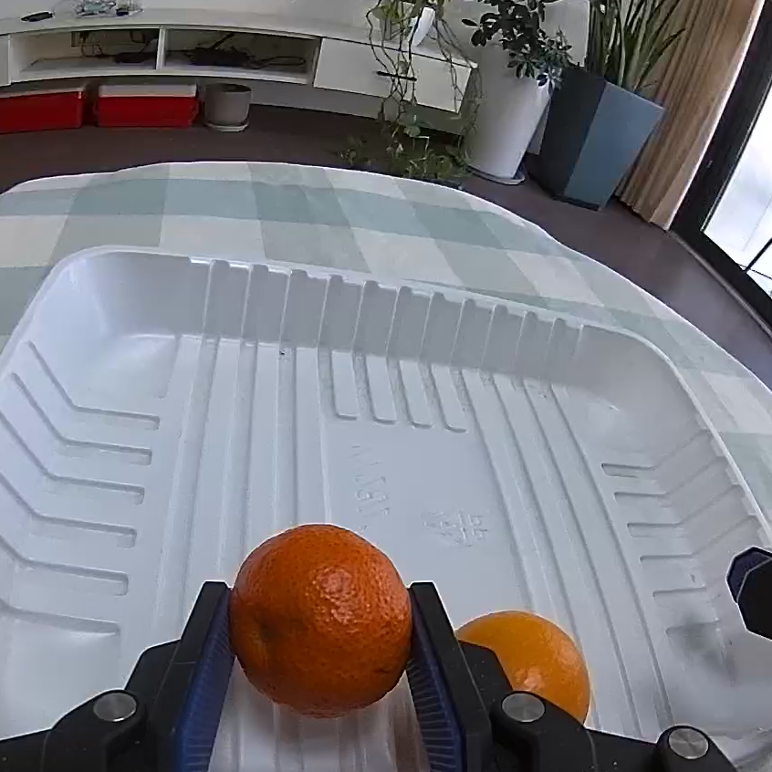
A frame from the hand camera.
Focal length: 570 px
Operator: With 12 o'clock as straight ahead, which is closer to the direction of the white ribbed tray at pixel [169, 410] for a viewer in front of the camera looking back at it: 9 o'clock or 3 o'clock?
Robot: 3 o'clock.
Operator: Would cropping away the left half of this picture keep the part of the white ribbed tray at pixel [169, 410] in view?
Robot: No.
